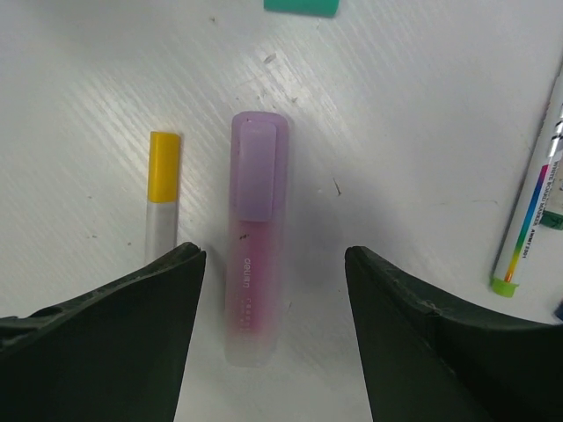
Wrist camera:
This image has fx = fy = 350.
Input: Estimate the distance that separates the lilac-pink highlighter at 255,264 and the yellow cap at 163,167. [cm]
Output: 5.8 centimetres
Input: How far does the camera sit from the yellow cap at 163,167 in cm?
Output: 15.0 centimetres
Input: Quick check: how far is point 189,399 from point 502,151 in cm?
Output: 19.8 centimetres
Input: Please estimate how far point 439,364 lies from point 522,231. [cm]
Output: 12.1 centimetres
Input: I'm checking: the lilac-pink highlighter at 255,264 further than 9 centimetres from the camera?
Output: Yes
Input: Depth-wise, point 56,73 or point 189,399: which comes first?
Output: Point 56,73
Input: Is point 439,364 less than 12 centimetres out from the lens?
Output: Yes
